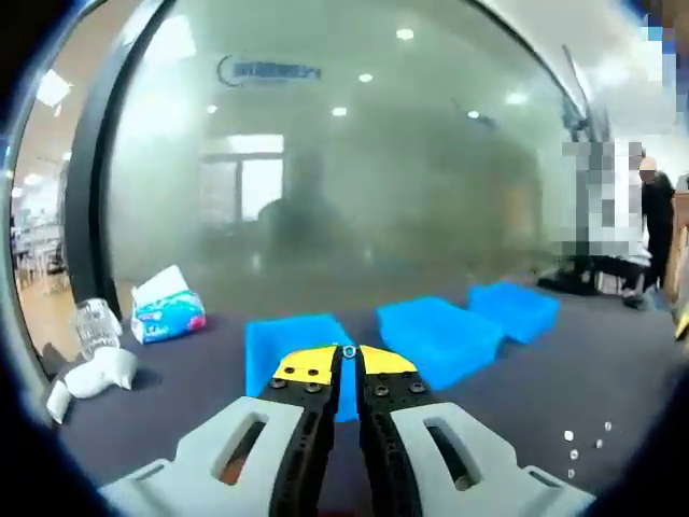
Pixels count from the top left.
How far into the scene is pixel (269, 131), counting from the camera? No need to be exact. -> Close to 39 centimetres.
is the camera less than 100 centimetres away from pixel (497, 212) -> yes
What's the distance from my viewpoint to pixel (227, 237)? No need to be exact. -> Close to 39 centimetres.
